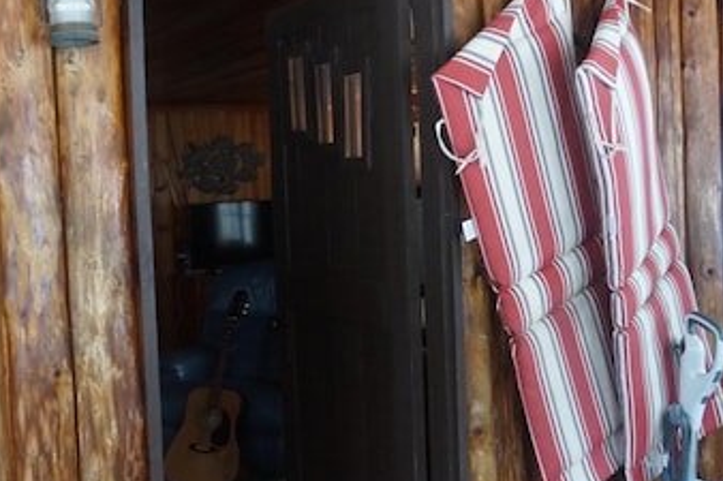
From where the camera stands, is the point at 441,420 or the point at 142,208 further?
the point at 441,420

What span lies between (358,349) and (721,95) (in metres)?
1.38

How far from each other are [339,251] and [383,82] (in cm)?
57

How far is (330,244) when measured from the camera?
2673 mm

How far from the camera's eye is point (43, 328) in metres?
1.71

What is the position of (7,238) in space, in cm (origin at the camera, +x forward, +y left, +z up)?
(167, 75, 0)

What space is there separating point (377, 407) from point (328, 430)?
323 mm

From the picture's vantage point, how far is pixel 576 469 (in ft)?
7.39

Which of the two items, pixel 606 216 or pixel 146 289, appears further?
pixel 606 216

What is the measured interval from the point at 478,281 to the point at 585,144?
0.45 metres

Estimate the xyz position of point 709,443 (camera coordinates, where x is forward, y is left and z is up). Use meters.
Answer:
(2.81, -1.10, -0.65)

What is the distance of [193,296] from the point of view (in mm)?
6949

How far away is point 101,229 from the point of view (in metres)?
1.77

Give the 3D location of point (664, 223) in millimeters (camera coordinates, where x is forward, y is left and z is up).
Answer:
(2458, -842, 48)

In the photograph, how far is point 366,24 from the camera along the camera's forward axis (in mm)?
2384

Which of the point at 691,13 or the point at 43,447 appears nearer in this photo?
the point at 43,447

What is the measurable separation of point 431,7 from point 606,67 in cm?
46

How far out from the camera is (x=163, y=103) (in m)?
6.83

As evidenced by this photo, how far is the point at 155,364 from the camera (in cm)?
181

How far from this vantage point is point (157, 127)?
22.5ft

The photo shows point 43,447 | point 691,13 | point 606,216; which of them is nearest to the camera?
point 43,447

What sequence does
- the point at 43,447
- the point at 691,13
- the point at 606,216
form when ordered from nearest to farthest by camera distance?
the point at 43,447 → the point at 606,216 → the point at 691,13

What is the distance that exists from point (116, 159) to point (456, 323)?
997 mm
